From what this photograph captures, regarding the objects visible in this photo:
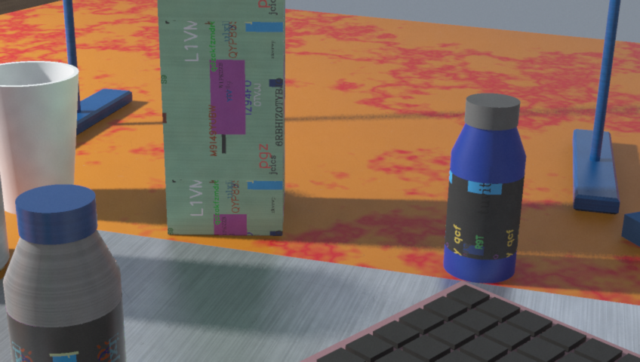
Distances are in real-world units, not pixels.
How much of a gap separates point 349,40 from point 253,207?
0.60m

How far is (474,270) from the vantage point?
537mm

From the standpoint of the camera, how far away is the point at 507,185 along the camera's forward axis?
1.702ft

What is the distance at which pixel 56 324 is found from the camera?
354mm

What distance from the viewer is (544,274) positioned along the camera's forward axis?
55.1 cm

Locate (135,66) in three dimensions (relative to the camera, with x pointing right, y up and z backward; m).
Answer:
(-0.200, 0.124, -1.009)

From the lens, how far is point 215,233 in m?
0.59

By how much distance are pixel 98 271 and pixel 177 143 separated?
0.722 ft

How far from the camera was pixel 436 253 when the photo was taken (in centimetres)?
57.5

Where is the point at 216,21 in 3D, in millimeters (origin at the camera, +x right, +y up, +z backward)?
(-60, 94, -546)

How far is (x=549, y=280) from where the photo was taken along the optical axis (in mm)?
544

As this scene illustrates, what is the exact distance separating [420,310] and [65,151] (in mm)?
277

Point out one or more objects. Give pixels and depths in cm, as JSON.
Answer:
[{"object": "cup", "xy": [36, 126], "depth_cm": 59.5}, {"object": "bottle", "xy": [63, 281], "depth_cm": 35.2}]

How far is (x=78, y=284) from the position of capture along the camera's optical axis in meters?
0.35

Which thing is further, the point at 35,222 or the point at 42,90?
the point at 42,90

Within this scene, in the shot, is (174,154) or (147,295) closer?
(147,295)

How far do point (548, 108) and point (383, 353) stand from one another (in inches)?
19.97

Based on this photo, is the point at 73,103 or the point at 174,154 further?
the point at 73,103
